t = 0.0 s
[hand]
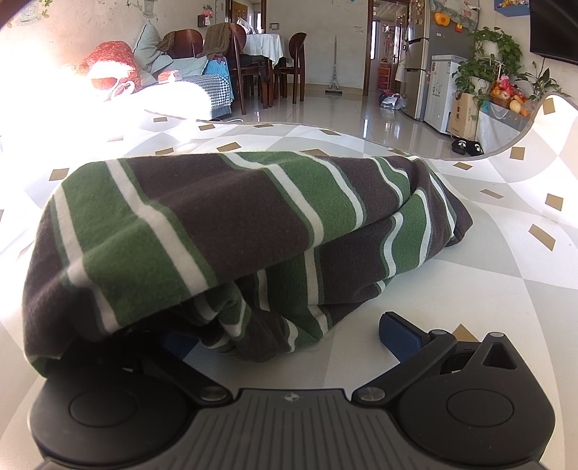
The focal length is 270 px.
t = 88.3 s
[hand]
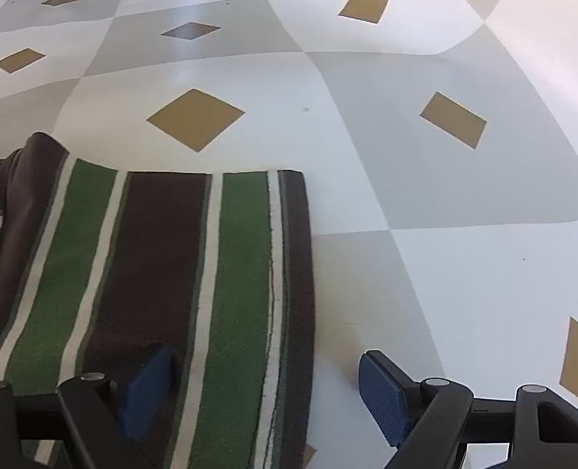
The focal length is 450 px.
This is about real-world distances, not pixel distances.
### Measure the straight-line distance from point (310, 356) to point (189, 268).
roughly 2.5 in

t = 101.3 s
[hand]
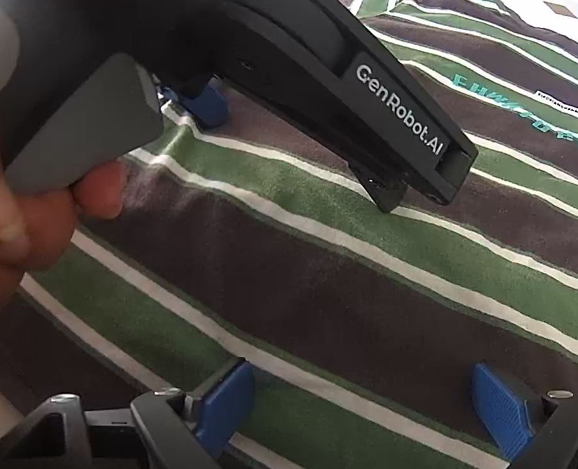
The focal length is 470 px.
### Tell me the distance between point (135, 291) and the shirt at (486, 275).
roughly 5.5 in

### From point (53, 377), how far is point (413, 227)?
roughly 6.2 in

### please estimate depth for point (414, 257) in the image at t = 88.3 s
roughly 8.1 in

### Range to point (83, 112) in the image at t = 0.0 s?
roughly 22.5 in

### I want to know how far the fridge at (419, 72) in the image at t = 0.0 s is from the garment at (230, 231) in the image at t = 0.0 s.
roughly 116.8 in

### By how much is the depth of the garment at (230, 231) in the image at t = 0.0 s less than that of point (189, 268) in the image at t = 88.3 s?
4.2 in

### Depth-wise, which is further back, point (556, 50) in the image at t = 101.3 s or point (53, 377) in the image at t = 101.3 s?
point (556, 50) in the image at t = 101.3 s

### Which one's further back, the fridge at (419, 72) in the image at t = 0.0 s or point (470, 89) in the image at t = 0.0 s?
the fridge at (419, 72) in the image at t = 0.0 s

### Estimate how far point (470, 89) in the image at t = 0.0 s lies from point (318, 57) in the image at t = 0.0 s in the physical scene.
roughly 121.5 in

